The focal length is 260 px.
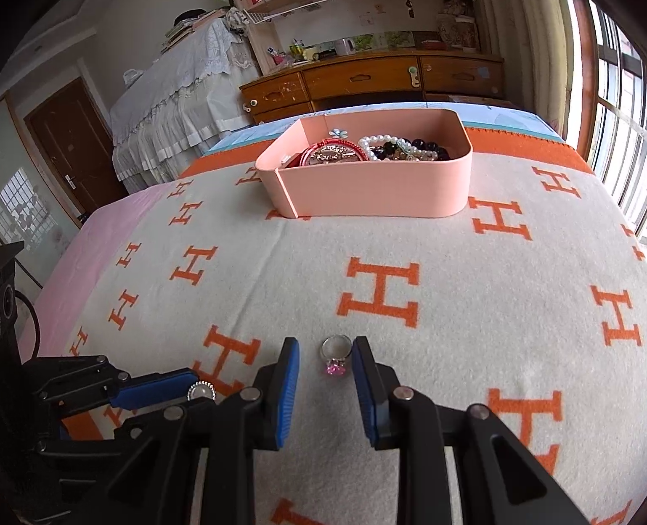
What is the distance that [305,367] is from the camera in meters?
0.128

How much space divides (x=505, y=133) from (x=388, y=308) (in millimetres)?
296

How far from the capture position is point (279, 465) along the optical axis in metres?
0.095

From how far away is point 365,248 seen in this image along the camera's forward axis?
6.79 inches

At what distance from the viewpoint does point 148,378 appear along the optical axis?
113mm

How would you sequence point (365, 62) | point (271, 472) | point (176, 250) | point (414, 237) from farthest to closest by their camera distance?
point (365, 62) > point (176, 250) > point (414, 237) > point (271, 472)

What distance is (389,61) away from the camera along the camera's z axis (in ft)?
2.456

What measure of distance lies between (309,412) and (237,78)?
1.509 meters

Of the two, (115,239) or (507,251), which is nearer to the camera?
(507,251)

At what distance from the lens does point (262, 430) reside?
64 mm

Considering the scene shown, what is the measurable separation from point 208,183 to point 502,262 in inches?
14.55

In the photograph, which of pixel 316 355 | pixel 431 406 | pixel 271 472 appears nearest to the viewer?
pixel 431 406

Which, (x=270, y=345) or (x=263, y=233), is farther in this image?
(x=263, y=233)

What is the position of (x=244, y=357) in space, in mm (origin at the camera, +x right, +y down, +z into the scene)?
(-47, 56, 142)

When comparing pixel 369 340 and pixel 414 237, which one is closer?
pixel 369 340

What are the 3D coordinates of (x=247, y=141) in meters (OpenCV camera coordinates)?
(-0.143, -0.234, 0.439)

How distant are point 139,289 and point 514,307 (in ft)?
1.072

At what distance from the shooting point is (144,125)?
1275mm

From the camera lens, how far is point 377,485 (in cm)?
7.9

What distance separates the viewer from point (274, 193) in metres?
0.205

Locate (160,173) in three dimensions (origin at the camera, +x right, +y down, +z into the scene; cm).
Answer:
(-113.2, -63.8, 145.4)

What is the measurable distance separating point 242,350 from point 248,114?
1.407 metres
